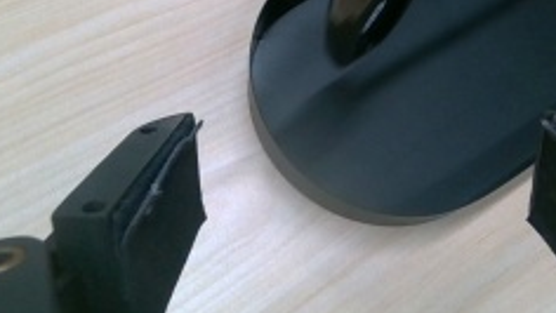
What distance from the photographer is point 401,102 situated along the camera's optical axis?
0.911 feet

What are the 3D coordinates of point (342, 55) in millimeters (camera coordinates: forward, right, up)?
(245, 32, 50)

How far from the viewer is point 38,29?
0.28 meters

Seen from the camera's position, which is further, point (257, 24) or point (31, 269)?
point (257, 24)

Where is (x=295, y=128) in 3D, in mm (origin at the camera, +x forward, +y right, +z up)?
(268, 10, 15)

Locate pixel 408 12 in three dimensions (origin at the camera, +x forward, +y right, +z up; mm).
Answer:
(294, 78, 86)

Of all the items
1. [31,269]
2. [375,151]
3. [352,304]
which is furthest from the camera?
[375,151]

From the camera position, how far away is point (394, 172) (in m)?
0.27

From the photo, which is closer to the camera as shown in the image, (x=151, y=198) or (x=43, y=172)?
(x=151, y=198)

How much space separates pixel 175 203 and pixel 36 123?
0.656 ft

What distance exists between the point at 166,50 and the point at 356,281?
15.6cm

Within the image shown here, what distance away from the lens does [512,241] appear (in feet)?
0.85

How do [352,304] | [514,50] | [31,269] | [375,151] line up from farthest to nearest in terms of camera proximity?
[514,50] > [375,151] > [352,304] > [31,269]

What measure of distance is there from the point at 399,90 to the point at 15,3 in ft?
0.70

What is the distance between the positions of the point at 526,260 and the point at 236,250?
14.7 centimetres

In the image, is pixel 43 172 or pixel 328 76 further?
pixel 328 76

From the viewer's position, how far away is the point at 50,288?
65mm

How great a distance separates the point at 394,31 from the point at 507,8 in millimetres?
77

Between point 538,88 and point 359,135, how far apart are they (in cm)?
11.4

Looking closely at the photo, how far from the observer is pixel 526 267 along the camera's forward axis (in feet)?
0.84

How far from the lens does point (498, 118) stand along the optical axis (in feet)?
0.92

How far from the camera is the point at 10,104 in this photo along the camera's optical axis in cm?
26.4

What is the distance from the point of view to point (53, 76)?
0.885 ft
